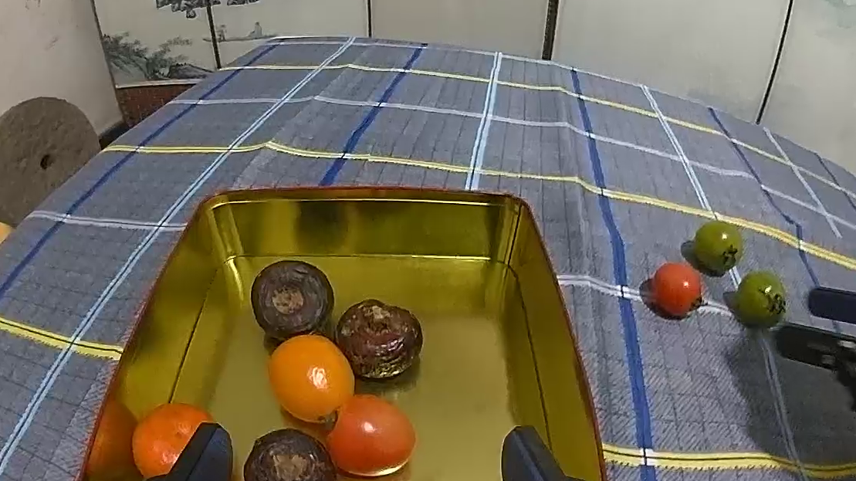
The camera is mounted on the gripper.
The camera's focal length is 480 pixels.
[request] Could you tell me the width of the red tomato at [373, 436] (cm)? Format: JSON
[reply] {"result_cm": 3.1}
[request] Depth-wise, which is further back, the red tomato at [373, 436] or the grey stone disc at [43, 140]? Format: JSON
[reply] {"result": "grey stone disc"}
